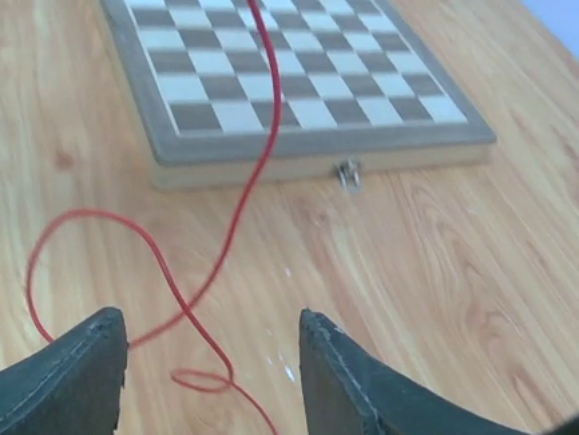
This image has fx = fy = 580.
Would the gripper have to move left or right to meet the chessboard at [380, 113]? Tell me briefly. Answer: The chessboard is positioned to the gripper's right.
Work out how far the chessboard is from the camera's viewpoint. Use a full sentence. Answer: The distance between the camera and the chessboard comes out to 0.449 meters.
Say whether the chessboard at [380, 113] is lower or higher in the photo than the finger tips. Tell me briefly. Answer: In the photo, the chessboard at [380, 113] appears higher than the finger tips.
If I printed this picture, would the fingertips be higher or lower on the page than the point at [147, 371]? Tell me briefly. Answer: In the picture, the fingertips appear higher than the point at [147, 371].
